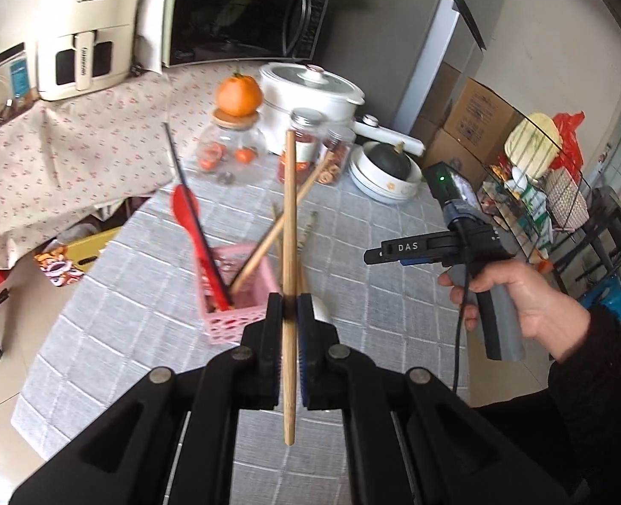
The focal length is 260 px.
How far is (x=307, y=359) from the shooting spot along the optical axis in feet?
0.258

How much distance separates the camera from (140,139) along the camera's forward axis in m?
0.469

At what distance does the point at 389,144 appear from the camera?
0.509m

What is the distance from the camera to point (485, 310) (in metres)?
0.213

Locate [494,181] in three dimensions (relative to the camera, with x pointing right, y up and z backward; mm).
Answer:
(528, 188, -591)

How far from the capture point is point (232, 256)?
0.862 ft

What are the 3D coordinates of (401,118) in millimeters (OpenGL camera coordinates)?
(300, 420, -723)

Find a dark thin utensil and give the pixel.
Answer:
(181, 171)

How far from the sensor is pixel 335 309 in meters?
0.364

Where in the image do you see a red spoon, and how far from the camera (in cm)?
(185, 212), 22.2 cm

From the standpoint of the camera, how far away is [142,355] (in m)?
0.243

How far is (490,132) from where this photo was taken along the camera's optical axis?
82.7 cm

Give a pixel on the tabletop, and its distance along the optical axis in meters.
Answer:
(385, 308), 0.388 meters

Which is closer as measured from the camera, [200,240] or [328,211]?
[200,240]

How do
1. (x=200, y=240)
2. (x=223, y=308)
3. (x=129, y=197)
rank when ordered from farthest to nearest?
(x=129, y=197), (x=223, y=308), (x=200, y=240)

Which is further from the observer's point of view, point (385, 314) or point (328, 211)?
point (328, 211)

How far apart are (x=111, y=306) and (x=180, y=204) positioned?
184 mm

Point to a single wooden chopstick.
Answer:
(288, 239)

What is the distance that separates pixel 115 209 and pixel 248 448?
0.606 metres

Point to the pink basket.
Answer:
(239, 295)

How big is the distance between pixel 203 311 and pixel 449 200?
251mm

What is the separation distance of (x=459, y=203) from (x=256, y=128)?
35.7cm
